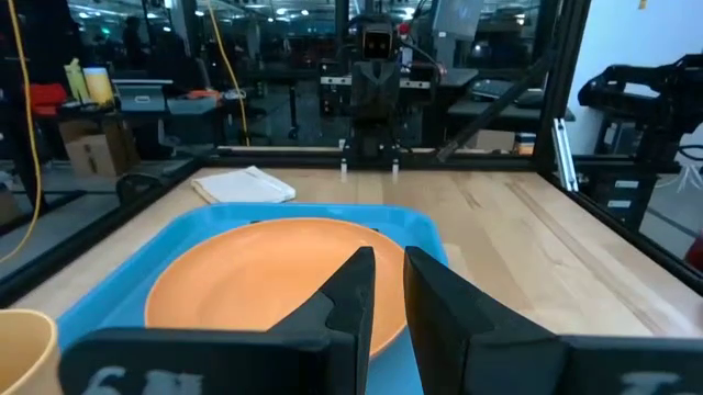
Estimate depth: the plate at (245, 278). I need it in centimeters. Roughly is fine. Answer: It's 39 cm away.
Estimate depth: the cup at (28, 328). I need it in centimeters. Roughly is fine. Answer: It's 18 cm away.
Estimate depth: the tray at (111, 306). I need it in centimeters. Roughly is fine. Answer: It's 35 cm away.
Looking through the gripper camera, what's the vertical distance between the gripper's aim line and the plate, in centimeters? Roughly is fine. Answer: I'd say 16 cm down.
To get the cup at (28, 328) straight ahead of the gripper, up or down in its camera view? Answer: Down, in the image.
